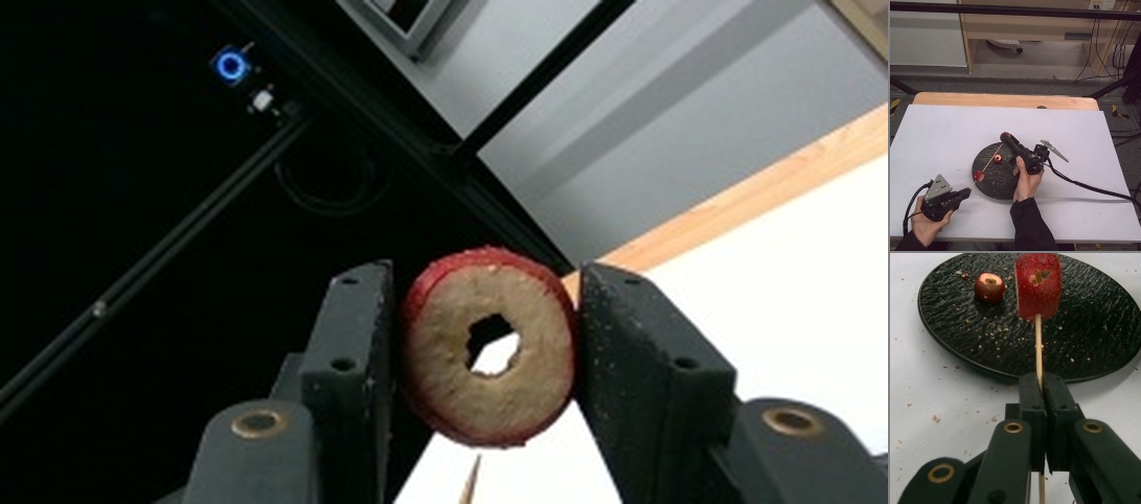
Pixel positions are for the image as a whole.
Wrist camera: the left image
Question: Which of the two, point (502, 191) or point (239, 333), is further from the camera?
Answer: point (502, 191)

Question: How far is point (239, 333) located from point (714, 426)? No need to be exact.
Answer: approx. 4 feet

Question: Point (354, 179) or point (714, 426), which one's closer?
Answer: point (714, 426)

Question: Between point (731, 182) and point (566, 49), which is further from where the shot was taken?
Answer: point (731, 182)

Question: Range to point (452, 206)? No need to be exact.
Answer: approx. 5 feet

